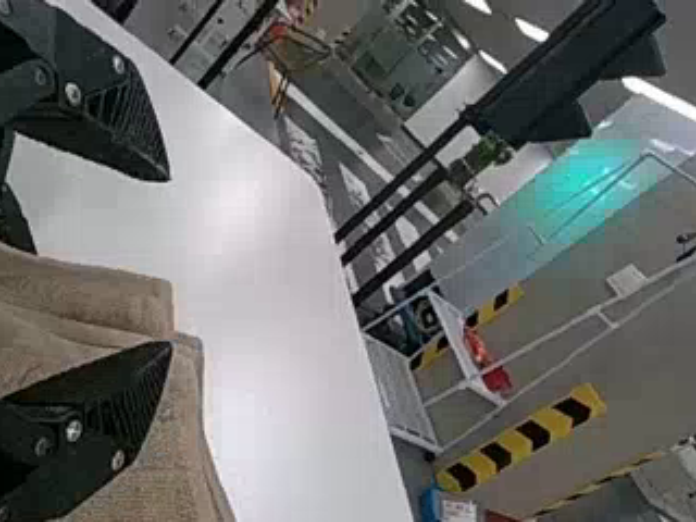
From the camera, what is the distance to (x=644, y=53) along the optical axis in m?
1.907

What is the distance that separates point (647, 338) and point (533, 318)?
19.14 inches

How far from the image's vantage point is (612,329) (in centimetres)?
180.0

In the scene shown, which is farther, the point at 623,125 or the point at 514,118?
the point at 623,125

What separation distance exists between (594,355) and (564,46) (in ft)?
4.099

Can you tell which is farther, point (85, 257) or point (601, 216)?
point (601, 216)

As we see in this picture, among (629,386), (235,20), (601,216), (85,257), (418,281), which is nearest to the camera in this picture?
(85,257)

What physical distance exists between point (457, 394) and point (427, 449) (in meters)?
0.293

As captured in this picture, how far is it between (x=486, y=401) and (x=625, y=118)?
5.343 feet

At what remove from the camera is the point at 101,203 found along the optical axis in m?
0.419

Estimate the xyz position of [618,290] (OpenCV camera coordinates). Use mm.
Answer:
(1141, 124, 1995)

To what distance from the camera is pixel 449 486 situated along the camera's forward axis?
84.14 inches

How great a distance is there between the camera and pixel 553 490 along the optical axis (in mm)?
2335

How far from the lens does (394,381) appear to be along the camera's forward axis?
2313 mm

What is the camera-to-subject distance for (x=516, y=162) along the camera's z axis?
974.8 centimetres

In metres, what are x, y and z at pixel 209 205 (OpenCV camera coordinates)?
(-0.162, -0.065, 0.552)

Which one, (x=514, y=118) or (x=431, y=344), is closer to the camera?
(x=514, y=118)

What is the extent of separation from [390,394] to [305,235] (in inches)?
66.06

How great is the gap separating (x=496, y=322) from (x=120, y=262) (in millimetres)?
2190

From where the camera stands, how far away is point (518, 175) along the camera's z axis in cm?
958.7

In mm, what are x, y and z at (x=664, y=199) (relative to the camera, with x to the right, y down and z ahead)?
(1377, -270, 2056)

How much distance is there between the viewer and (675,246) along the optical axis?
1.931 m

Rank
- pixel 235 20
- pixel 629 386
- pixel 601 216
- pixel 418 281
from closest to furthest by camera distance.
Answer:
1. pixel 629 386
2. pixel 601 216
3. pixel 418 281
4. pixel 235 20
